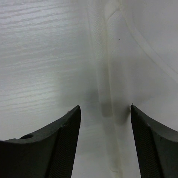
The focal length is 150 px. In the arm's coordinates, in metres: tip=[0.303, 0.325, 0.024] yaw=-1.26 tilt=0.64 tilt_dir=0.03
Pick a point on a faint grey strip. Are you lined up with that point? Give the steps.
Faint grey strip: pixel (106, 105)
Where the gripper would land if it went straight down: (102, 104)
Offset right in the image ≈ 0.005 m
Offset up in the image ≈ -0.002 m
Image right, in the arm's axes = (cos(yaw), sin(yaw)) = (cos(-1.26), sin(-1.26)) = (0.306, -0.952)
Image up, in the arm's axes = (-sin(yaw), cos(yaw)) = (0.952, 0.306)
Move = offset right * image right + offset up * image up = 0.005 * (0.306, -0.952) + (-0.002) * (0.952, 0.306) = (0.000, -0.005) m
New position = tip + move = (0.303, 0.325) + (0.000, -0.005) = (0.303, 0.320) m
Distance to move = sqrt(0.000^2 + (-0.005)^2) = 0.005 m
Lined up (within 0.02 m)? 0.005 < 0.02, so yes
